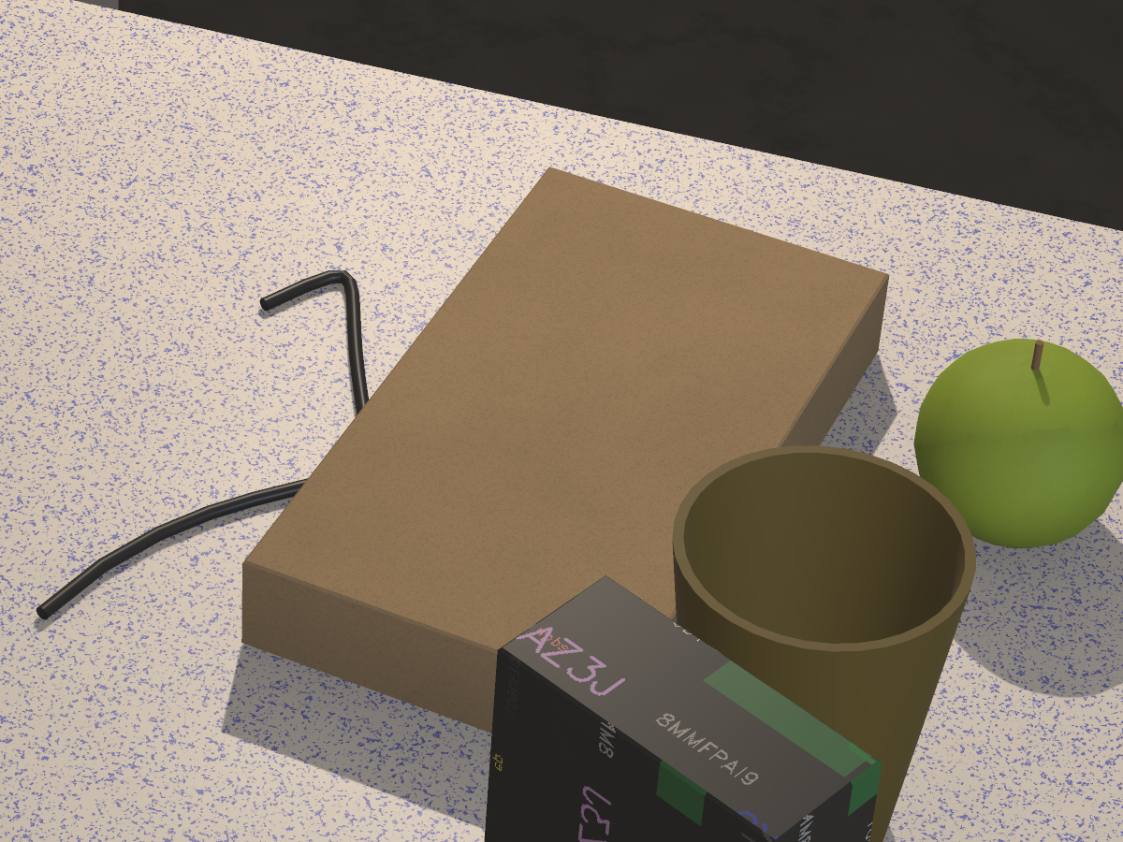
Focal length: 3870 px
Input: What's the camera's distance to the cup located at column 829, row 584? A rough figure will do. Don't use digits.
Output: one hundred nine centimetres
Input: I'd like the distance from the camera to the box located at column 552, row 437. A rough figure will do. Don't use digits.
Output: one hundred eighteen centimetres
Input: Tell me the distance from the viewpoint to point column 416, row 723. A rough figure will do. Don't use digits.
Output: one hundred thirteen centimetres
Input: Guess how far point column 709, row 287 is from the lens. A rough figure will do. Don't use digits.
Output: one hundred twenty-four centimetres
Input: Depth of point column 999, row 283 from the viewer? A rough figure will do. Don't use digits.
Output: one hundred thirty centimetres
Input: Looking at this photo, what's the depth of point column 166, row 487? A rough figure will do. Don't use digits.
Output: one hundred twenty centimetres
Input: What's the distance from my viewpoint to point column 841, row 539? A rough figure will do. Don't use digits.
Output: one hundred eight centimetres
